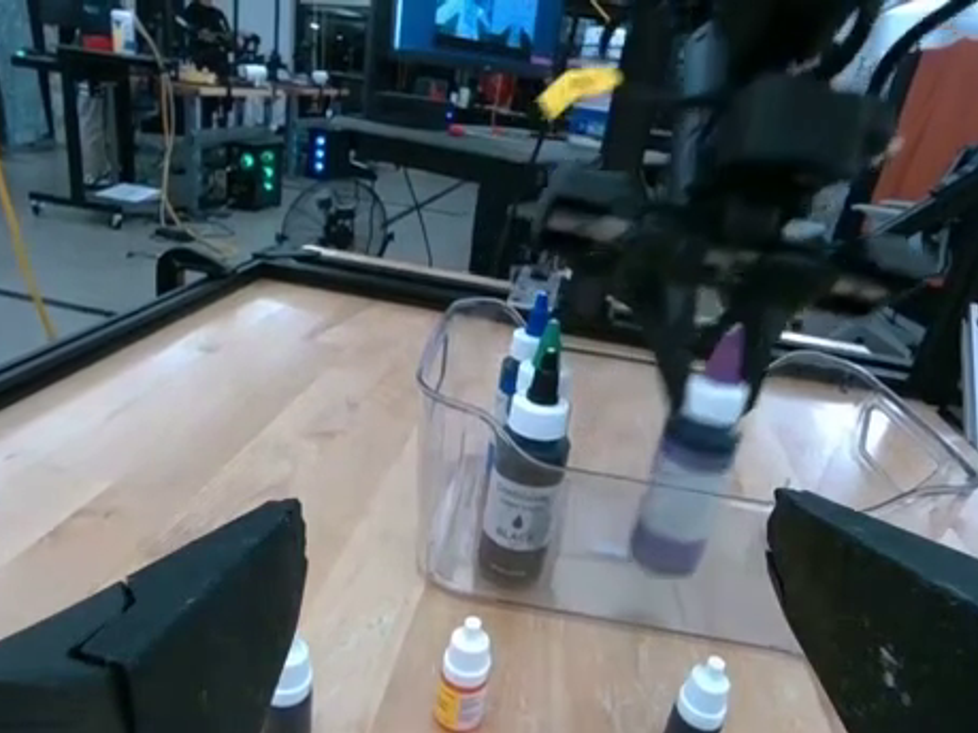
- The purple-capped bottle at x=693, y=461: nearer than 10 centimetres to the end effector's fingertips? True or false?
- False.
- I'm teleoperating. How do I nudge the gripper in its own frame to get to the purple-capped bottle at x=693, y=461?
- 9.0 centimetres right / 8.0 centimetres down / 18.3 centimetres forward.
